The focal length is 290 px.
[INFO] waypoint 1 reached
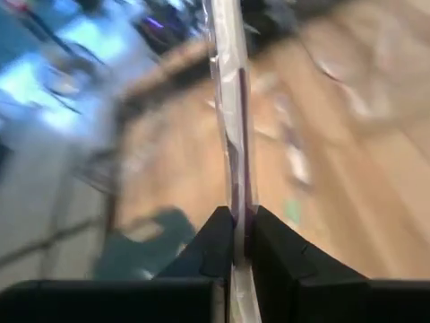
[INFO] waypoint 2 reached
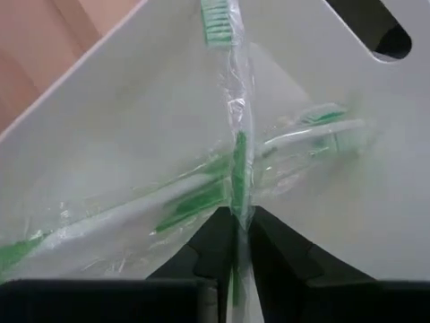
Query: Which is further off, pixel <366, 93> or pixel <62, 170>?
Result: Comparing pixel <366, 93> with pixel <62, 170>, the object at greater depth is pixel <366, 93>.
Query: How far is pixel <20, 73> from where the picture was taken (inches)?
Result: The camera sees pixel <20, 73> at a depth of 4.9 inches.
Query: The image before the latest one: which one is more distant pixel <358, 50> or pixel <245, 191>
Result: Of pixel <358, 50> and pixel <245, 191>, the more remote from the camera is pixel <358, 50>.
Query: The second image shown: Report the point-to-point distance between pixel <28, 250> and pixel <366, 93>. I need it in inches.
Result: distance from pixel <28, 250> to pixel <366, 93> is roughly 8.0 inches
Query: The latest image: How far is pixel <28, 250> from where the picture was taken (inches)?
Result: Pixel <28, 250> lies at roughly 5.3 inches from the camera.
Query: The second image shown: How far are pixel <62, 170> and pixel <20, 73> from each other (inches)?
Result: Pixel <62, 170> and pixel <20, 73> sit about 1.9 inches from each other.
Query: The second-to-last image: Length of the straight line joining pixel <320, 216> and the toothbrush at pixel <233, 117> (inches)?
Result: Measured in 3D, the distance from pixel <320, 216> to the toothbrush at pixel <233, 117> is 11.3 inches.
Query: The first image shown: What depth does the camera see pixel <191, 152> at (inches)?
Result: The distance from the camera to pixel <191, 152> is 20.1 inches.
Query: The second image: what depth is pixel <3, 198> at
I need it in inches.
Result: The image puts pixel <3, 198> at a depth of 5.3 inches.
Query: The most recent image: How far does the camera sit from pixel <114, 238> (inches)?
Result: From the lens, pixel <114, 238> is about 5.7 inches away.
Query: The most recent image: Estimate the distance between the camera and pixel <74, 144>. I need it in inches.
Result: The z-distance from the camera to pixel <74, 144> is 5.7 inches.
